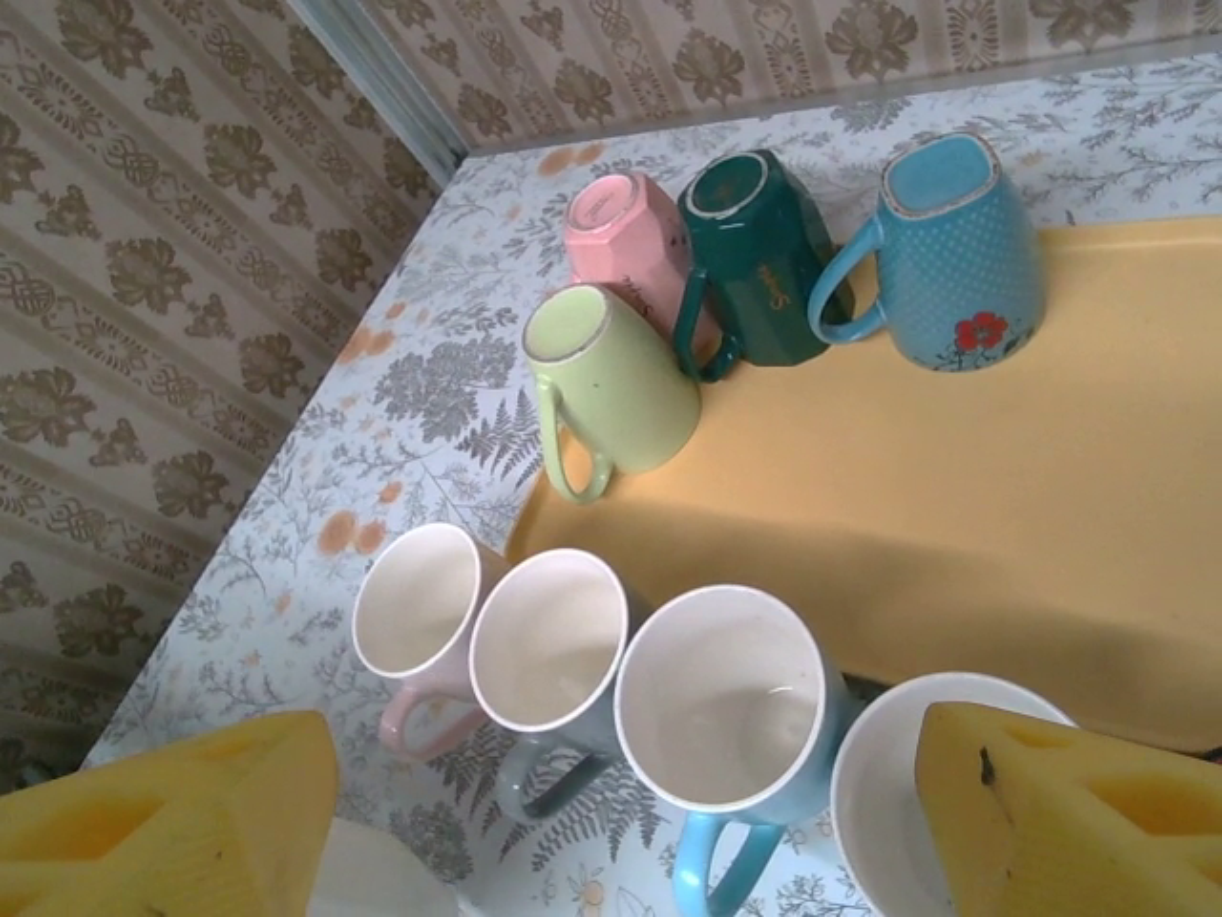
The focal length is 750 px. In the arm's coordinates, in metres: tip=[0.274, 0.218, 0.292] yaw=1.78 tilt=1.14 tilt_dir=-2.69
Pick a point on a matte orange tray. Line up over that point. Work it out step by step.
Matte orange tray: at (1070, 497)
Going straight down, the gripper lands at: (948, 915)
Error right in the image ≈ 0.098 m
Error up in the image ≈ 0.162 m
Image right, in the arm's axes = (cos(yaw), sin(yaw)) = (cos(1.78), sin(1.78)) = (-0.208, 0.978)
Image up, in the arm's axes = (-sin(yaw), cos(yaw)) = (-0.978, -0.208)
Move = error right × image right + error up × image up = 0.098 × (-0.208, 0.978) + 0.162 × (-0.978, -0.208) = (-0.179, 0.062) m
Target = tip + move = (0.274, 0.218) + (-0.179, 0.062) = (0.095, 0.280) m
Length of the move = √((-0.179)² + 0.062²) = 0.189 m
Lined up already (within 0.02 m)? 0.189 ≥ 0.02, so no
